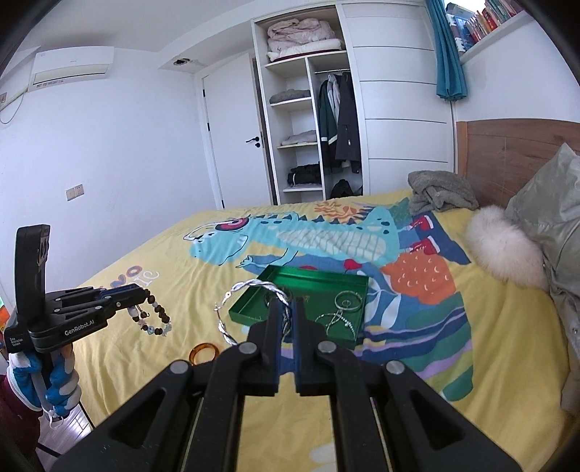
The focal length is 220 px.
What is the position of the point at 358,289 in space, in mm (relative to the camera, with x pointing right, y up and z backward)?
(189, -119, -561)

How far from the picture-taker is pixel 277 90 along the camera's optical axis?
1655mm

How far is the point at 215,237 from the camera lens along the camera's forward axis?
104.2 centimetres

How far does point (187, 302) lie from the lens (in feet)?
1.963

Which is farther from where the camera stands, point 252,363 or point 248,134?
point 248,134

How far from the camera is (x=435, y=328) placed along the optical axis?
358 millimetres

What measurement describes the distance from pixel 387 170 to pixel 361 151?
0.237 m

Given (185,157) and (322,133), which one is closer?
(322,133)

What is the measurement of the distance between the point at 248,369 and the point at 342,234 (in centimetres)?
83.5

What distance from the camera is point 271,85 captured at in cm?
155.1

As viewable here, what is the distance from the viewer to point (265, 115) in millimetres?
1570

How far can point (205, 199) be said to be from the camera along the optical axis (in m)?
2.635

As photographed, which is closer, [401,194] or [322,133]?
[401,194]

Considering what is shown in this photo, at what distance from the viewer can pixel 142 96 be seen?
4.956ft

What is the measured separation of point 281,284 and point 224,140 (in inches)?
88.83

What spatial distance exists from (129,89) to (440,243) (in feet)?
8.589

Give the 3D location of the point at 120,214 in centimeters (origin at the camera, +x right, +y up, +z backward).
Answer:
(-147.2, 26.7, -155.5)
